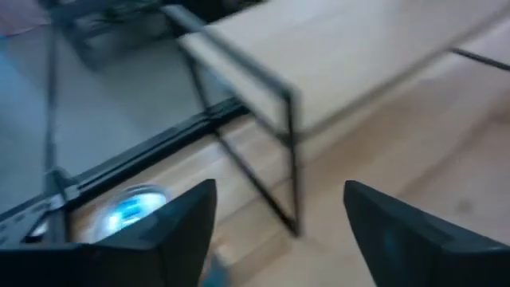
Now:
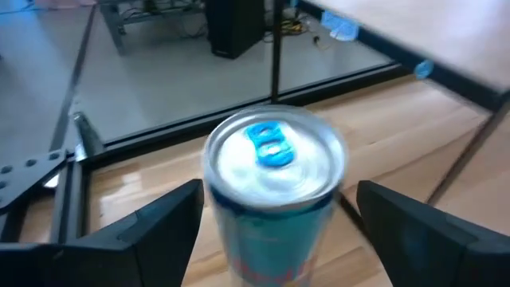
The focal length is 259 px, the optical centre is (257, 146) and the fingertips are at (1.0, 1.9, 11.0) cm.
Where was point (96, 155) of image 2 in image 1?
[73, 199]
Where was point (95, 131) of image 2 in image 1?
[68, 179]
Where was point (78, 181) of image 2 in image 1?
[61, 223]
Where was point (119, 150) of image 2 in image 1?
[92, 189]
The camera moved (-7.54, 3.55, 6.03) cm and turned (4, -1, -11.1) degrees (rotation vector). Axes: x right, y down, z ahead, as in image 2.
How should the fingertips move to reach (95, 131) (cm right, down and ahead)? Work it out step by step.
In image 1: (68, 179)
Lens distortion: small
Without the rotation = (68, 179) rotated by (-4, 1, 11.1) degrees = (69, 160)
Shift in y = 160 - 131 = 29 px
Pixels from centre = 160 - 146 = 14 px
Depth = (focal length × move down - pixels from centre × move ahead) / shift = (259 × 3.55 - 14 × 6.03) / 29 = (919.45 - 84.42) / 29 = 835.03 / 29 = 28.8 cm
Right of the camera ≈ -18.2 cm
Down from the camera ≈ -1.6 cm
From the fingertips = (right, down, depth) - fingertips = (-18.2, -1.6, 28.8) - (1.0, 1.9, 11.0) = (-19.2, -3.5, 17.8) cm
Between the fingers? no
